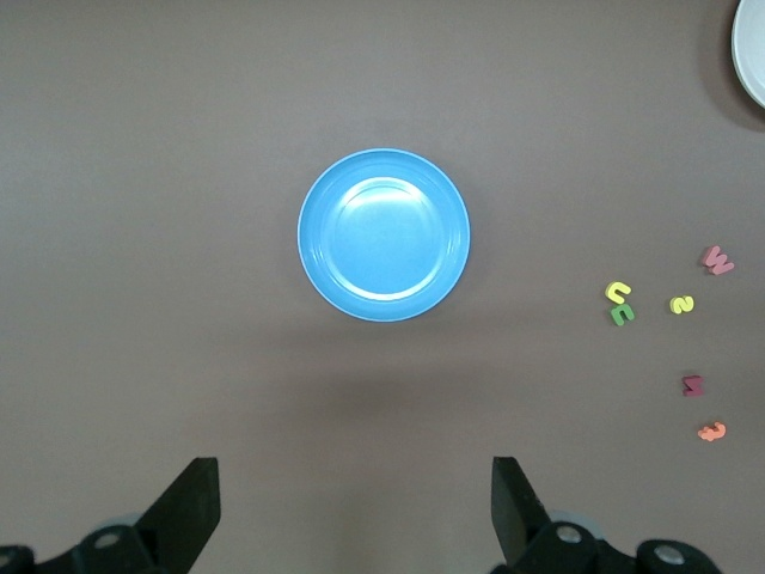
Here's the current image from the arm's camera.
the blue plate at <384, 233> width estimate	19.8 cm
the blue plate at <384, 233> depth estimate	54.7 cm
